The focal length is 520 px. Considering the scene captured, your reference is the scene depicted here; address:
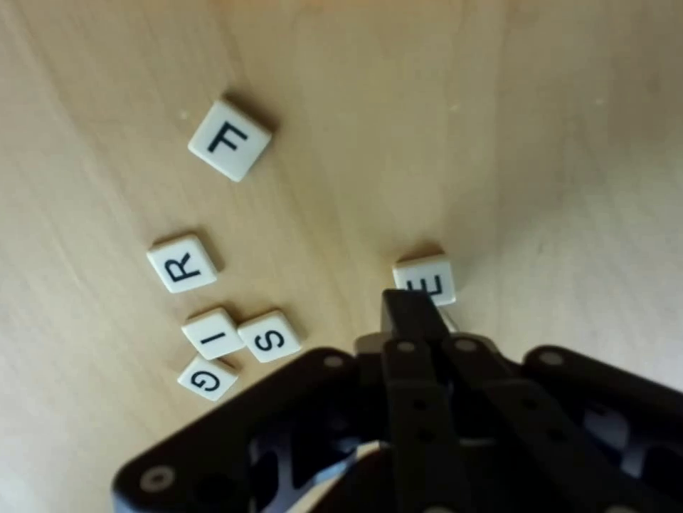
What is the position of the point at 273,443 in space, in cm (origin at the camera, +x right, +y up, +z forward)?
(-1.3, -3.5, 9.8)

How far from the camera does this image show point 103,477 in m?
0.25

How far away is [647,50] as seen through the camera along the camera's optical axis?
142mm

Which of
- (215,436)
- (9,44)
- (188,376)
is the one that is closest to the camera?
(215,436)

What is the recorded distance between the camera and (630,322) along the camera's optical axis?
0.19m

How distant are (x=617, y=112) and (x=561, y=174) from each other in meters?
0.02

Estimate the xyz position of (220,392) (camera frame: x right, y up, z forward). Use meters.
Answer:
(-0.050, -0.056, 0.211)

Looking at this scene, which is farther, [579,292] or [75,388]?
[75,388]

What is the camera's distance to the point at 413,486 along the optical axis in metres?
0.07

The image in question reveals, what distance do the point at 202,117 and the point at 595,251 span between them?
0.435ft

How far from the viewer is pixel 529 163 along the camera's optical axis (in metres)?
0.16

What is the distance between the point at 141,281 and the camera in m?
0.19

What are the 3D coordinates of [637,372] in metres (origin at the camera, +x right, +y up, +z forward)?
(0.112, -0.044, 0.204)

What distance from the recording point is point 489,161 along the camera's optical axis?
160 mm

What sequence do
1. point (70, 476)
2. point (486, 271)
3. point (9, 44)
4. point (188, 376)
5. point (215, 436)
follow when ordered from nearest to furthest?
point (215, 436)
point (9, 44)
point (486, 271)
point (188, 376)
point (70, 476)

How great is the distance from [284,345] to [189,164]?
0.247 ft

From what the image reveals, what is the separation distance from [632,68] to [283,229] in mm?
110

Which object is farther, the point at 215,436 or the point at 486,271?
the point at 486,271

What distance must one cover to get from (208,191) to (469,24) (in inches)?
3.57

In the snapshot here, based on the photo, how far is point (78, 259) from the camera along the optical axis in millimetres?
182

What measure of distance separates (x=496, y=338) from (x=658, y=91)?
0.10 meters

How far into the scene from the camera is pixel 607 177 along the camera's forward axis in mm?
162

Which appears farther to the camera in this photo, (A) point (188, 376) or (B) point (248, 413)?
(A) point (188, 376)
